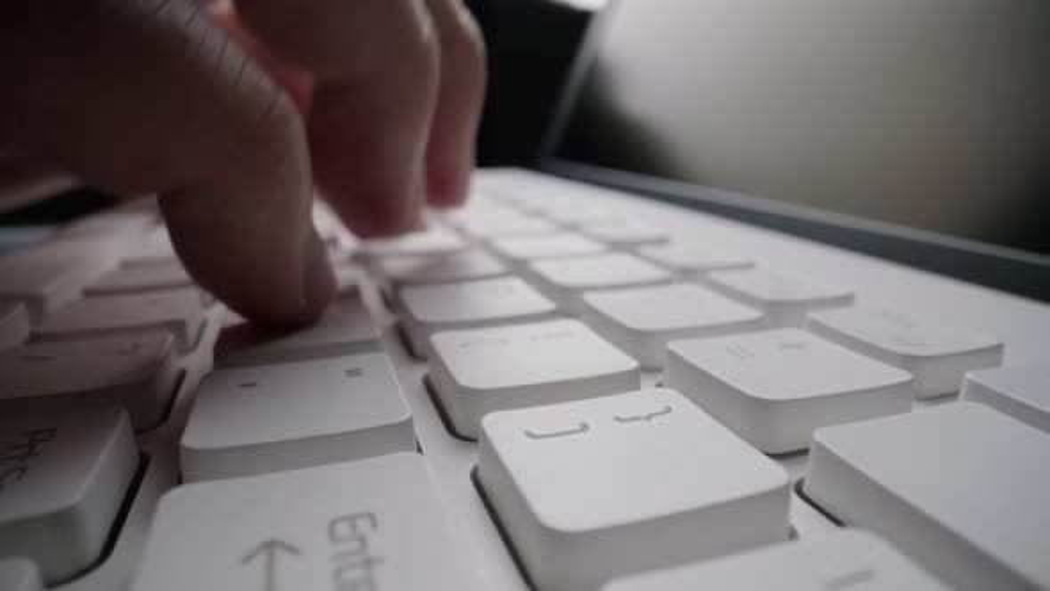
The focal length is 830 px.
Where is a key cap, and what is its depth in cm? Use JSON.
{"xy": [783, 385], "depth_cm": 5.2}
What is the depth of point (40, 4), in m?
0.047
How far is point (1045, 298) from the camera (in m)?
0.071
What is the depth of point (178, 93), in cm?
5.3
